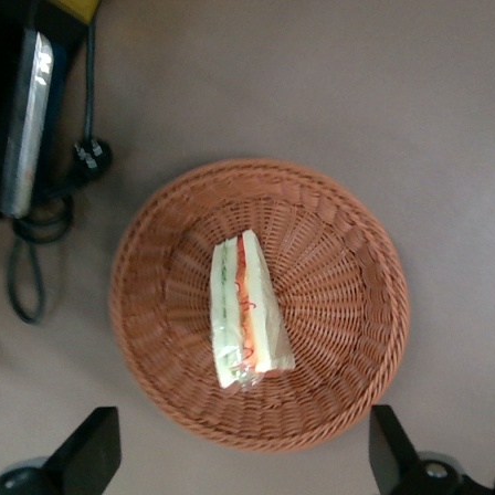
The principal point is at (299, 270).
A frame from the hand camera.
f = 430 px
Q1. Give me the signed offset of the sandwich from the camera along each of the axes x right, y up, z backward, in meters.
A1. (-0.045, -0.038, -0.371)

